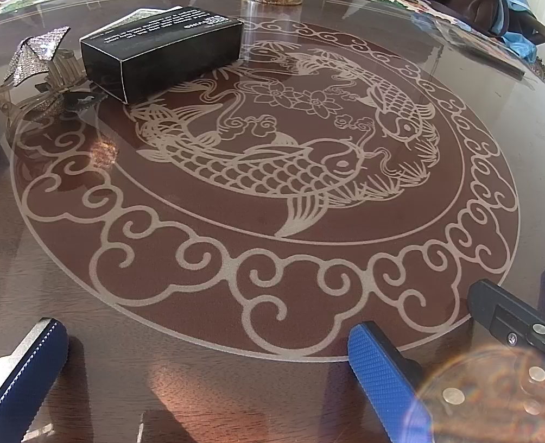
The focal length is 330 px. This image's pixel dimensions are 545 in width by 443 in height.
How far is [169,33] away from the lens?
184 mm

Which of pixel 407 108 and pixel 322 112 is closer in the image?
pixel 322 112

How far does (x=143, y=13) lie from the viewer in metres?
0.254

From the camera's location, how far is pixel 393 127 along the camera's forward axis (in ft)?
0.698

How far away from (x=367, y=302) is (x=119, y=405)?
101 millimetres

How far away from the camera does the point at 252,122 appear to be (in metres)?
0.188

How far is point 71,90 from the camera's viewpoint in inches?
6.67

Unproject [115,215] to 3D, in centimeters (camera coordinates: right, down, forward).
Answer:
(-6.8, -0.3, 13.5)

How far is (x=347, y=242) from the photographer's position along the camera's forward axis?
148 mm

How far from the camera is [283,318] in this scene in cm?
12.1

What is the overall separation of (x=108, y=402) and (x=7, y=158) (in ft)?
0.492

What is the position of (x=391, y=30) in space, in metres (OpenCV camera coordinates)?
(0.166, -0.243, 0.367)

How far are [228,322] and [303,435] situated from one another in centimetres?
4.9

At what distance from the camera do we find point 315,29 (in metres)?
0.310

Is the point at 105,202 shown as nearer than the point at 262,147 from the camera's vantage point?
Yes

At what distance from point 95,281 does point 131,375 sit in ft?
0.134

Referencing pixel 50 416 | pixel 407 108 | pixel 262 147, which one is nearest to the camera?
pixel 50 416

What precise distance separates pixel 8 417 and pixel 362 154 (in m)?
0.198

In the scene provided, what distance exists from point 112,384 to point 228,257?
0.218 feet

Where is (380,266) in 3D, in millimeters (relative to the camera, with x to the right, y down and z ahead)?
(48, 20, 143)

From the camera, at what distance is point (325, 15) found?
0.354 metres

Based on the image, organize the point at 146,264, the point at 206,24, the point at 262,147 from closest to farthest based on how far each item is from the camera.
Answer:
1. the point at 146,264
2. the point at 262,147
3. the point at 206,24

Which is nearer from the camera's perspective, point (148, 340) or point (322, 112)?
point (148, 340)
